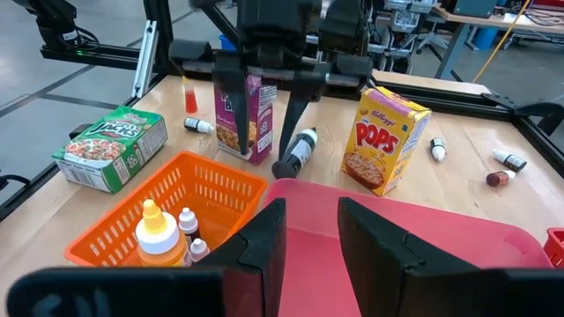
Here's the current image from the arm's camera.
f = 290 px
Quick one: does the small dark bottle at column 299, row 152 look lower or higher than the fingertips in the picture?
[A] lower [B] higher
B
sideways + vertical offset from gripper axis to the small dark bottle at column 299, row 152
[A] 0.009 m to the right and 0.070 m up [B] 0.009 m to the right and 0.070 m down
B
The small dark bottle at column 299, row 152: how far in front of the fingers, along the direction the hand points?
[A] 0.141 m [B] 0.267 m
B
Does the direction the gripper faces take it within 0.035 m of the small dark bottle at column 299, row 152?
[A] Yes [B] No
B
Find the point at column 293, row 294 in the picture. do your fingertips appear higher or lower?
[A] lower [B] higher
B
